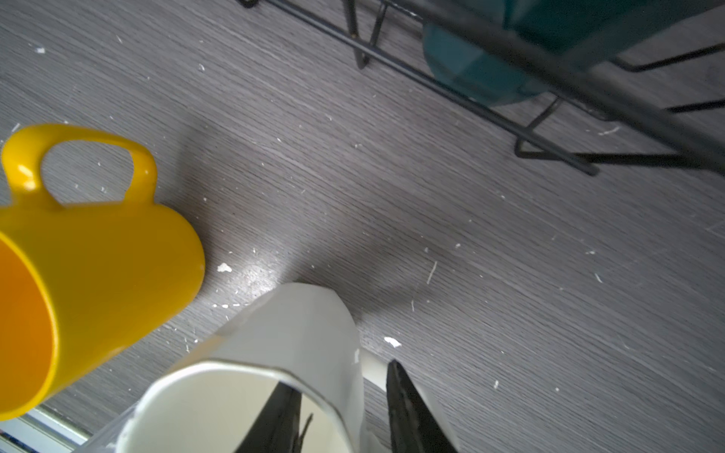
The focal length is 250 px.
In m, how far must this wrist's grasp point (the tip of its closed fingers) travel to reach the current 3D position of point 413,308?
0.10

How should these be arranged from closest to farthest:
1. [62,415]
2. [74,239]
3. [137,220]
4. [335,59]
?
[74,239], [137,220], [335,59], [62,415]

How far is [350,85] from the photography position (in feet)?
0.55

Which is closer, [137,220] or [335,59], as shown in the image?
[137,220]

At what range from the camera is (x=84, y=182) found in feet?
0.63

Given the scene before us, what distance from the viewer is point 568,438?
0.19 metres

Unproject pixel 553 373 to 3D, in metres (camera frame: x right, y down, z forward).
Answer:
(0.150, 0.097, 0.182)

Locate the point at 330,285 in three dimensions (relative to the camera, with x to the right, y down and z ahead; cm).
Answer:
(-1.1, 3.9, 18.7)

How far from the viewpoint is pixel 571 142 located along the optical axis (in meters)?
0.16

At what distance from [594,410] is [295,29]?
12.80 inches

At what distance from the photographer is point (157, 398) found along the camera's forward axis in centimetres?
8.3

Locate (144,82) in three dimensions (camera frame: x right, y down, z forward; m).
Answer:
(-0.141, -0.096, 0.178)

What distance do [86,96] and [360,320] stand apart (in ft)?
0.82

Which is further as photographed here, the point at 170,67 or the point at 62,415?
the point at 62,415

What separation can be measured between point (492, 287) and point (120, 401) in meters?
0.32

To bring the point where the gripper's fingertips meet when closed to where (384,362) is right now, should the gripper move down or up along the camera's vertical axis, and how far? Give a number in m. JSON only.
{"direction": "down", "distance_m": 0.044}

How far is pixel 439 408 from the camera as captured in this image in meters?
0.19

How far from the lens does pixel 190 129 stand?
0.18 metres

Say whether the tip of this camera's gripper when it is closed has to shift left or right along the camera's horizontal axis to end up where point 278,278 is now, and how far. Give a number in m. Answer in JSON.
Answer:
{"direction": "left", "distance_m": 0.050}

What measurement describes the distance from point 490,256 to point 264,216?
0.16 meters

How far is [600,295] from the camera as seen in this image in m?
0.17

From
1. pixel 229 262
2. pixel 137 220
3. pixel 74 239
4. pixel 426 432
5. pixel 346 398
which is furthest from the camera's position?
pixel 229 262

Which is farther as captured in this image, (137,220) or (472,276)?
(472,276)

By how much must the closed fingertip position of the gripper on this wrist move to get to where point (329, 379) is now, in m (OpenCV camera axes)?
(-0.005, -0.001, -0.006)

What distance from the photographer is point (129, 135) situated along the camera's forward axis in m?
0.18

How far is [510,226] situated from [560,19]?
123mm

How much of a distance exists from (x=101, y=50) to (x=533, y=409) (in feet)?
1.29
